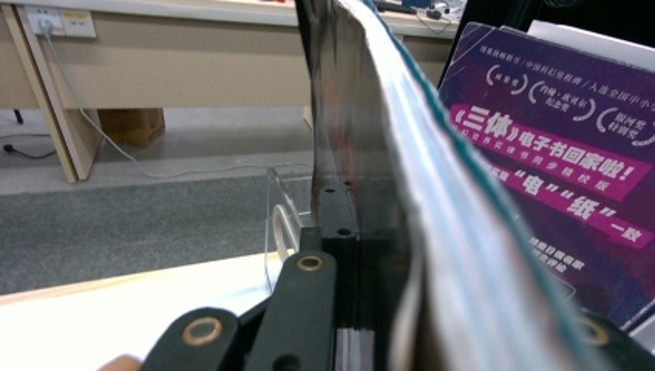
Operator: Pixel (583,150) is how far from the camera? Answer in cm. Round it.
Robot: I'd say 20 centimeters.
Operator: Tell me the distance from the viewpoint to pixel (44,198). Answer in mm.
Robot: I'd say 1299 millimeters.
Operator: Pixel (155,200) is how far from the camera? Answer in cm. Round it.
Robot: Maybe 139 centimeters.
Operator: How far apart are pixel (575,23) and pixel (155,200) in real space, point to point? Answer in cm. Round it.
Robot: Roughly 165 centimeters in a straight line.
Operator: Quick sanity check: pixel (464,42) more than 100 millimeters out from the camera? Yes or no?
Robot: Yes
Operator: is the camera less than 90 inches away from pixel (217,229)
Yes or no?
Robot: Yes
